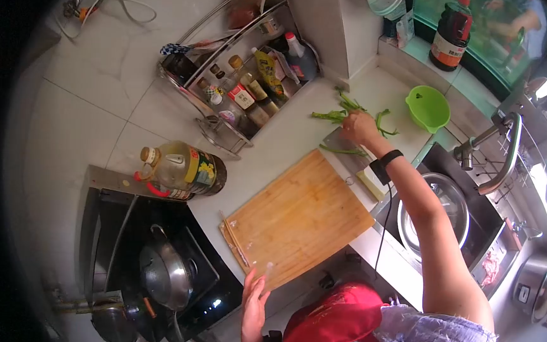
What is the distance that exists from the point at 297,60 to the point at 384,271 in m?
0.74

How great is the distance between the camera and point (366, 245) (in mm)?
513

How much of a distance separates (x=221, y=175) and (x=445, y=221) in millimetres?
705

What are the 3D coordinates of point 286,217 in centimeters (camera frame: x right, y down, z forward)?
(4.1, 14.7, 61.1)

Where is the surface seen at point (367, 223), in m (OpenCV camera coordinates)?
(0.277, 0.157, 0.522)

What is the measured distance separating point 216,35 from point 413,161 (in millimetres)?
735

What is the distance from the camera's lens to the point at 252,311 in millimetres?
351

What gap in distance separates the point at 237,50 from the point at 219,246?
72.2 cm

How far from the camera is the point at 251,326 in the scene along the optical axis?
0.33 meters

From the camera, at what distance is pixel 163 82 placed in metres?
0.49

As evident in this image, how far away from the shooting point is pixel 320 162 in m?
0.62

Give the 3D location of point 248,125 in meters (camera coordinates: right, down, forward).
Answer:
(-0.089, -0.155, 0.652)

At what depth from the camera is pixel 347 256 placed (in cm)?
114.4

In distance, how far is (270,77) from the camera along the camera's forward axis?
25.12 inches

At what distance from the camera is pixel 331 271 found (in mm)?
1181

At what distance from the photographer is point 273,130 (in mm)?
717

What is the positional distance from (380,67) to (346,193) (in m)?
0.53
